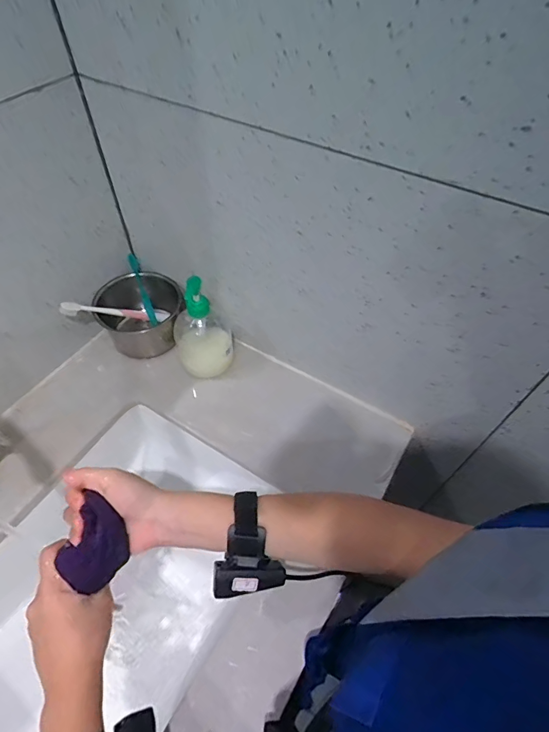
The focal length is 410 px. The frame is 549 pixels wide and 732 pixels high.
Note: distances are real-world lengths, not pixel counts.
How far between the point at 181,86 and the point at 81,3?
0.128m

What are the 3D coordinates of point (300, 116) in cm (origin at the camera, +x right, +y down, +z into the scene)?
(2.4, -23.0, 37.5)

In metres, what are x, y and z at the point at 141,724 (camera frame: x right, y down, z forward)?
(-0.116, 0.311, 0.355)

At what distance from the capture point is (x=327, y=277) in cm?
49.8

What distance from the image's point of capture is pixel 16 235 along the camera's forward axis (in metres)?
0.509

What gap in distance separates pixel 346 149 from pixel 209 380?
0.408m

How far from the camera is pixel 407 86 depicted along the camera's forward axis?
315mm

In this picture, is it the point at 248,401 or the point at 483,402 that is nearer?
the point at 483,402

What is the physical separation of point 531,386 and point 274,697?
425 millimetres

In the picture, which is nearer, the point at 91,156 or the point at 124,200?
the point at 91,156

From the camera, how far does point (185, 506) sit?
390 millimetres

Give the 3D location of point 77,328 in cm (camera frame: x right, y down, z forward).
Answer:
(-32.4, -6.1, 67.2)

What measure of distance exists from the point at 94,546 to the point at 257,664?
8.69 inches

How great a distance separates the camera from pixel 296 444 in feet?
1.981

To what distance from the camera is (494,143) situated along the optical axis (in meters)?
0.311

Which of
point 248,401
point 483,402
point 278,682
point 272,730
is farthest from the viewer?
point 248,401

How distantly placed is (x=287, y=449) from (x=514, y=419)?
296 millimetres

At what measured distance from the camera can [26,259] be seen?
534mm

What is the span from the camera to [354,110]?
34.6cm

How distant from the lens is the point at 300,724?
38.0 cm

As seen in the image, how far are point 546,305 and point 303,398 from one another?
35.7 cm

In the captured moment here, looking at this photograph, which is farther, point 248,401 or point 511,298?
point 248,401

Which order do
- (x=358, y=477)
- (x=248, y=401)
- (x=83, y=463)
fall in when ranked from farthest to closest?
(x=83, y=463) > (x=248, y=401) > (x=358, y=477)
